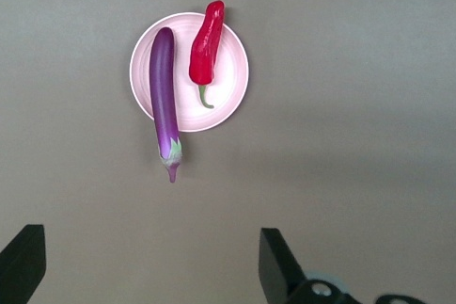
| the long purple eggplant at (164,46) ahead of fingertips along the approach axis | 42.9 centimeters. |
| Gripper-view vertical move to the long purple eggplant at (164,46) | Up. |
